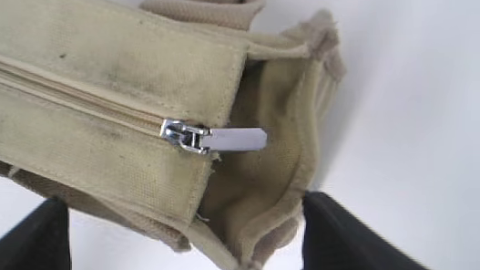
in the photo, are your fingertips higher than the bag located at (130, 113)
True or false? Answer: False
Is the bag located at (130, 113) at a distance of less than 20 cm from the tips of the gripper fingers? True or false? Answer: True
